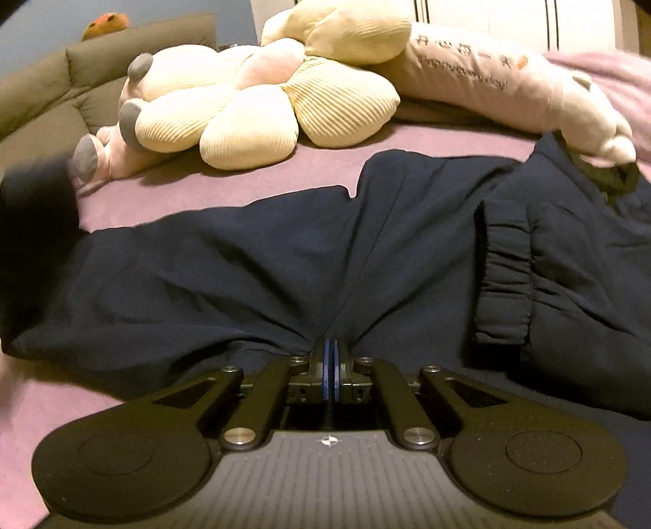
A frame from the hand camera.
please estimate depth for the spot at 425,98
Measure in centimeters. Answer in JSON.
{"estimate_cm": 42.2}
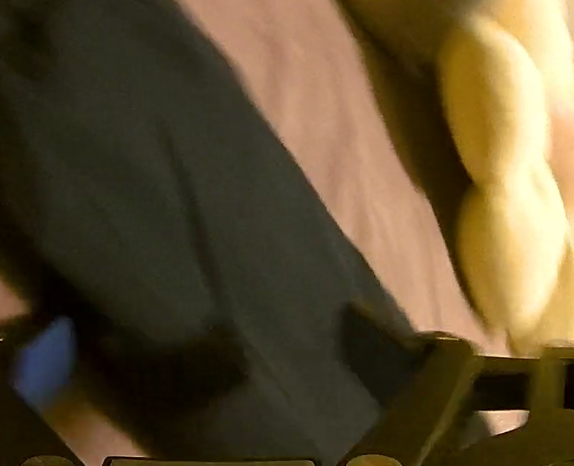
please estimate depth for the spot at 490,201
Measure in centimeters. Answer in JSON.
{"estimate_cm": 45.3}
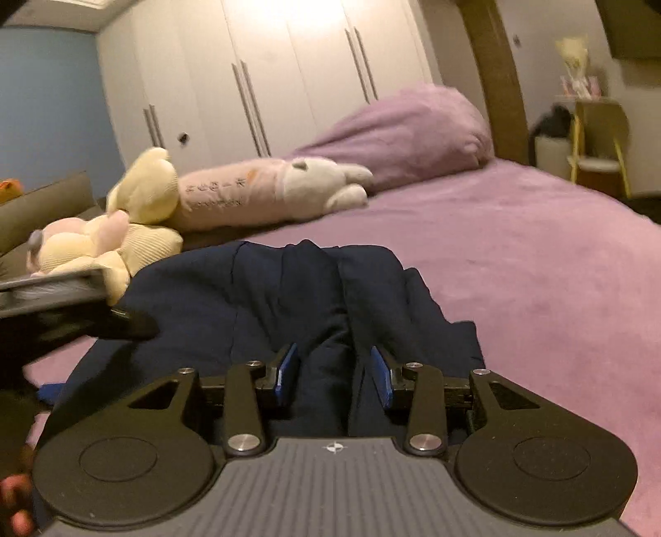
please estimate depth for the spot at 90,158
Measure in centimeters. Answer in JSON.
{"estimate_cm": 164.4}
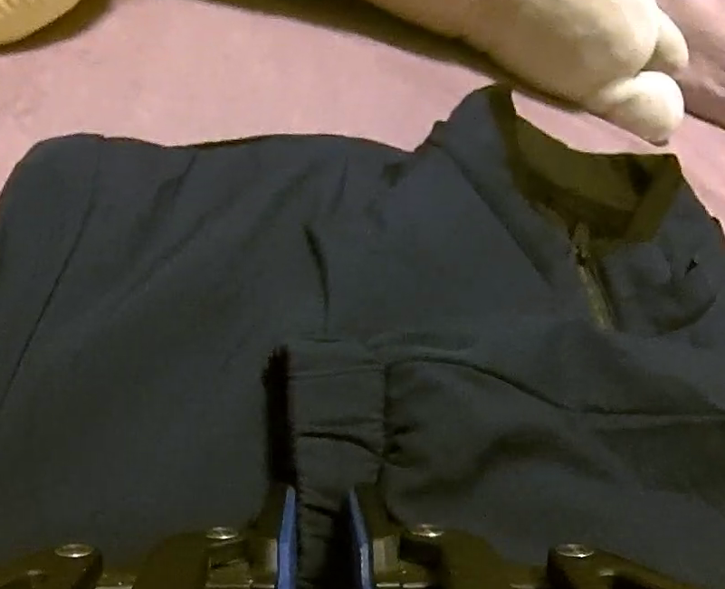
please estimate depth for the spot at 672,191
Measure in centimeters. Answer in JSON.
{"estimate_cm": 36.0}
